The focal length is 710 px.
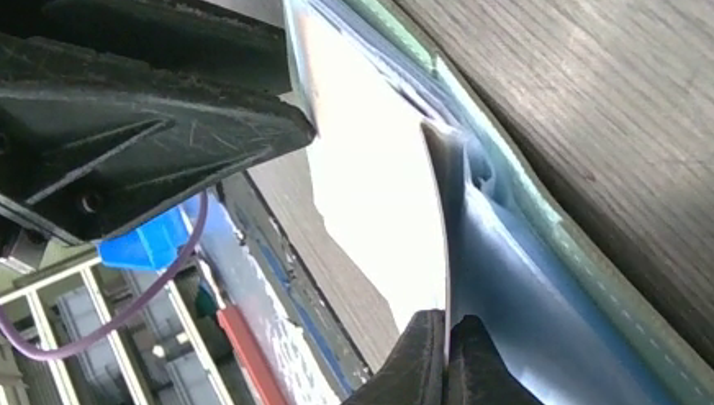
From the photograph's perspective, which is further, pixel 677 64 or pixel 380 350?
pixel 380 350

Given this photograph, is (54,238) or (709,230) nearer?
(709,230)

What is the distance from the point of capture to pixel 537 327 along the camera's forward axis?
0.124 metres

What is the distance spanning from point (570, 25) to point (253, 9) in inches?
6.78

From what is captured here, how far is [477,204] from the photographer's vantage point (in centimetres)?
13.2

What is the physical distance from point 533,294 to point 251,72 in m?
0.117

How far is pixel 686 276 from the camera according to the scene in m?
0.095

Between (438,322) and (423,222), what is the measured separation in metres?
0.036

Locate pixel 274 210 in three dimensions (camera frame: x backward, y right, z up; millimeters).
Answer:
(-391, -43, -5)

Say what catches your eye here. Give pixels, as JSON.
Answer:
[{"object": "thin card", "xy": [438, 215]}]

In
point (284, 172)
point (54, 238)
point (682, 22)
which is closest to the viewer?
point (682, 22)

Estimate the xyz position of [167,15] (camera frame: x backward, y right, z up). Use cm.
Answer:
(-19.7, -4.8, 4.9)

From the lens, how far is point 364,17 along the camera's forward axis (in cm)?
15.7

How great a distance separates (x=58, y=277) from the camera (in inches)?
180.72

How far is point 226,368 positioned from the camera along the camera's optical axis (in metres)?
4.144

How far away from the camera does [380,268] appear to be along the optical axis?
0.678 ft

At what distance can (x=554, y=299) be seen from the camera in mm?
117
